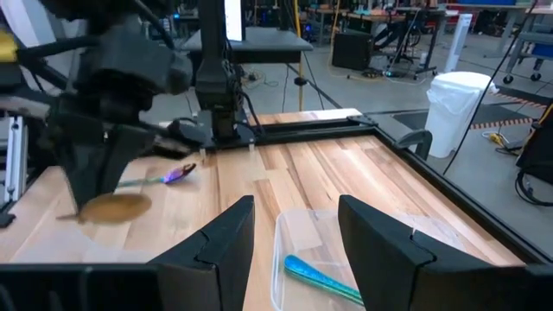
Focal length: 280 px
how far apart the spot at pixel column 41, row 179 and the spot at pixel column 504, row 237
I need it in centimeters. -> 81.9cm
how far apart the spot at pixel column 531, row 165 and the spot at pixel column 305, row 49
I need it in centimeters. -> 207.8cm
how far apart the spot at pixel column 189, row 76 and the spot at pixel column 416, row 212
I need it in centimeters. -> 43.1cm
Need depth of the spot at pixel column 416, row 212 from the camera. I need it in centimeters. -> 47.8cm
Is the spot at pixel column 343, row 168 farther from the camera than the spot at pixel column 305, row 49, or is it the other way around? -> The spot at pixel column 305, row 49
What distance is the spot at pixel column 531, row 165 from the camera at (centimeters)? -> 202.7cm
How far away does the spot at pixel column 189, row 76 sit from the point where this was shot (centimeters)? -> 23.8cm
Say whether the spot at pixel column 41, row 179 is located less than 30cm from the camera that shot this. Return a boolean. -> False
